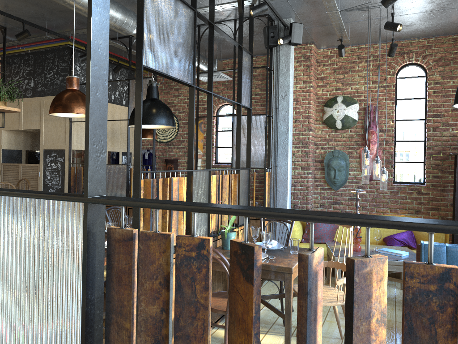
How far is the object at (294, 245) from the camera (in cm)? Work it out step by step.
Edges: (294, 238), (293, 254)
Actual span ≈ 13.5 cm
Span in the image = √((294 − 293)² + (254 − 238)²) = 16 px
Focal length ≈ 390 px
Distance = focal length × actual span ÷ span in the image = 390 × 13.5 ÷ 16 = 329.1 cm
